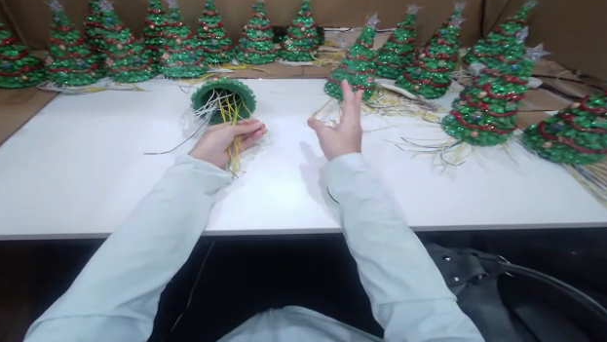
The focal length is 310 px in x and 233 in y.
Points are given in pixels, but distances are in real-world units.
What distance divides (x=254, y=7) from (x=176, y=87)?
0.936 ft

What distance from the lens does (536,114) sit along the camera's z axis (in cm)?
61.0

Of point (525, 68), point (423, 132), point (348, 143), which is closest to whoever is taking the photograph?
point (348, 143)

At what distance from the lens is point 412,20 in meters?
0.57

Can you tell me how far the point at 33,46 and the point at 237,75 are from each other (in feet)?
1.69

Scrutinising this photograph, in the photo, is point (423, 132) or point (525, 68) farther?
point (423, 132)

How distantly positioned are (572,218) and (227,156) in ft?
1.43

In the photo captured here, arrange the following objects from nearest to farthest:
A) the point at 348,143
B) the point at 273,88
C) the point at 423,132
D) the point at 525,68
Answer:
the point at 348,143
the point at 525,68
the point at 423,132
the point at 273,88

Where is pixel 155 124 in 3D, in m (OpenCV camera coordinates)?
(-0.244, -0.100, 0.478)

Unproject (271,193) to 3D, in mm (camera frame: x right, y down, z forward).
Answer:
(-42, 35, 402)

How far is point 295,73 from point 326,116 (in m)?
0.21

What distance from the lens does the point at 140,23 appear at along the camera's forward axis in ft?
1.87

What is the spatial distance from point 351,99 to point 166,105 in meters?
0.34

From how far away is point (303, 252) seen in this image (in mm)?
652

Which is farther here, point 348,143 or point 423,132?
point 423,132

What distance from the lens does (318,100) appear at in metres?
0.57

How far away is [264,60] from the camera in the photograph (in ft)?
2.20

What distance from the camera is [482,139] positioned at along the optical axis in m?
0.50

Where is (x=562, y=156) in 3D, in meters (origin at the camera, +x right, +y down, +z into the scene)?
(0.377, -0.034, 0.491)

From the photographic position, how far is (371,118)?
21.63 inches

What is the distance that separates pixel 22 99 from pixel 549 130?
878mm

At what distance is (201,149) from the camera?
0.37m
